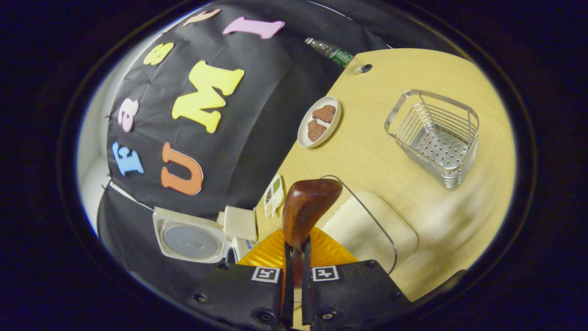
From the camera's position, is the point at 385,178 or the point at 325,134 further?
the point at 325,134

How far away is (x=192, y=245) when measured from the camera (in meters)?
0.306

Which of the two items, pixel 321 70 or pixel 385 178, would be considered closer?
pixel 385 178

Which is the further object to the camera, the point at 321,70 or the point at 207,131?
the point at 207,131

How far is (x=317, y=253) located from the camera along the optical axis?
0.089 meters

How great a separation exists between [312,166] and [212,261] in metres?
0.503

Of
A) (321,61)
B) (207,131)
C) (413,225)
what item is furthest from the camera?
(207,131)

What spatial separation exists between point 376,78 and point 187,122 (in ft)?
2.696

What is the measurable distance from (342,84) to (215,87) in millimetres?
558

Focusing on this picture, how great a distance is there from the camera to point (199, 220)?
1.029 ft

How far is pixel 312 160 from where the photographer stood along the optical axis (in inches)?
18.03

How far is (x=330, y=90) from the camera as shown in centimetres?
49.3

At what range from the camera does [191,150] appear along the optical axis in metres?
0.631

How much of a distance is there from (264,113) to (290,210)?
2.048ft

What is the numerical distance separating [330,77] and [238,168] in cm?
69.9

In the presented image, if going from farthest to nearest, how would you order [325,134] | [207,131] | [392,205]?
[207,131] → [325,134] → [392,205]

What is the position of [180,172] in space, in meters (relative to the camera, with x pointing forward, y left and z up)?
(0.663, 0.668, -0.028)

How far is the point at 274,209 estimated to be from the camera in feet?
1.788

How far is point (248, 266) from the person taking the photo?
6.5cm

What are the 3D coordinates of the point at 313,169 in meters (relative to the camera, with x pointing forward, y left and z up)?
(0.432, -0.055, -0.005)

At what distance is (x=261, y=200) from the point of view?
0.758 meters

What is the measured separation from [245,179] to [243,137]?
0.837 ft

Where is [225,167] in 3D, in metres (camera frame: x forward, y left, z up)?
(0.707, 0.364, 0.008)
